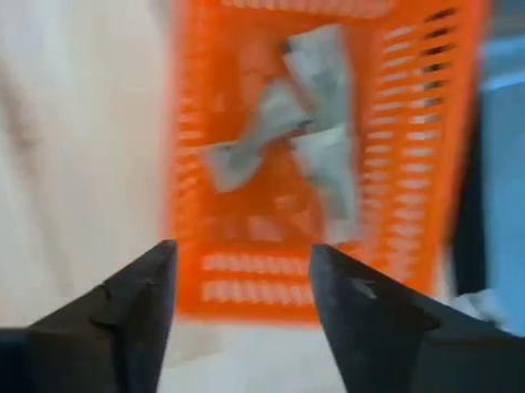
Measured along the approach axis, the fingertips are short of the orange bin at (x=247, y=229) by 3 in.
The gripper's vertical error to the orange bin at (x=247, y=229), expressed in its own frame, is 1 in down.
